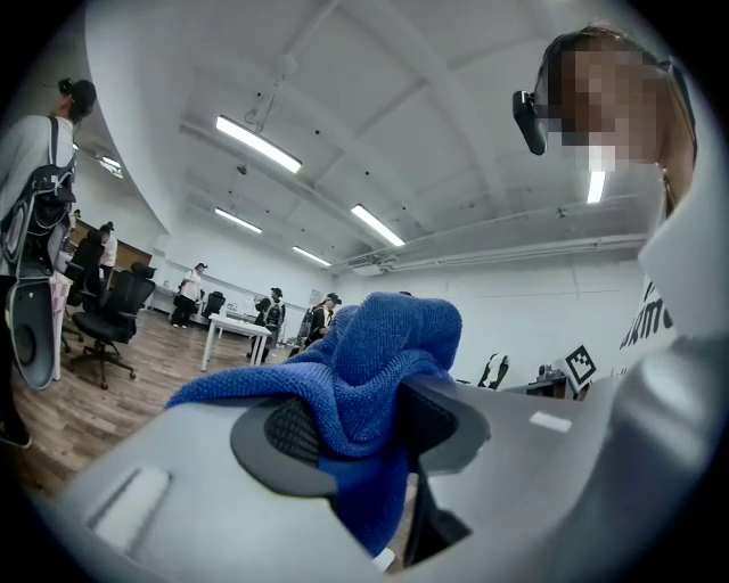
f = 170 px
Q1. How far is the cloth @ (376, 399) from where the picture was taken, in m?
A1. Around 0.074 m

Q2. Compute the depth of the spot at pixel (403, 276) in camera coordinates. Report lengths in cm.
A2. Around 460.8 cm

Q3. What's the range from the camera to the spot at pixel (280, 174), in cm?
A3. Around 279.9 cm

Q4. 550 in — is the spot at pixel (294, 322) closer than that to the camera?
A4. Yep

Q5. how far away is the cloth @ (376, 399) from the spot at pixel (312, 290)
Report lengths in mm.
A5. Around 6401 mm

